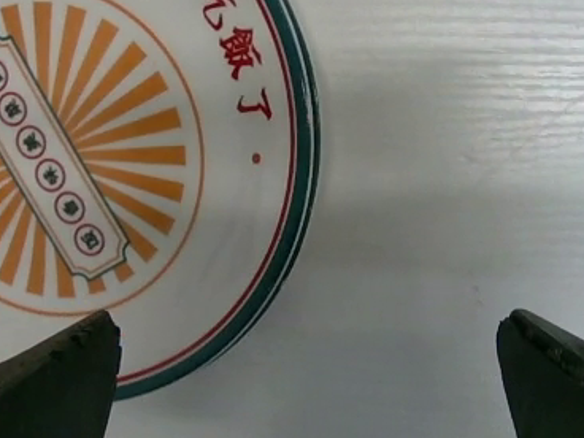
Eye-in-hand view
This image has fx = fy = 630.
Depth-wise, of the point at (435, 49) and the point at (272, 426), the nearer is the point at (435, 49).
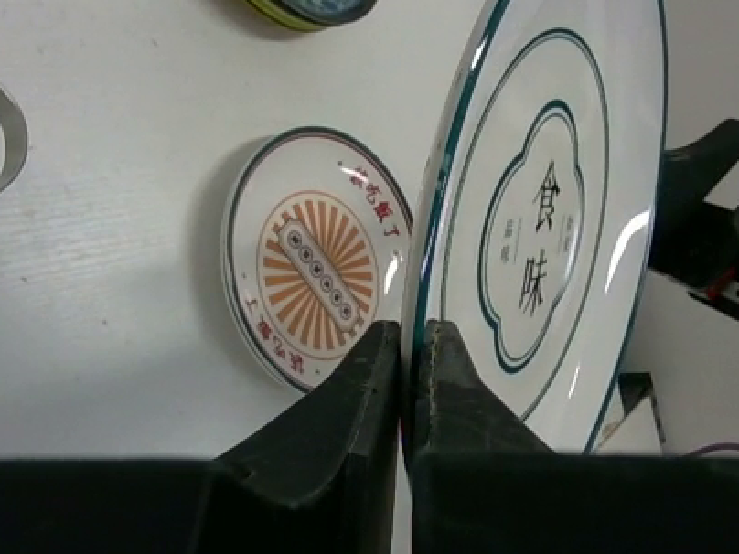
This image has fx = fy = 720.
Depth-wise, of the point at (311, 412) and the point at (293, 123), the nearer is the point at (311, 412).
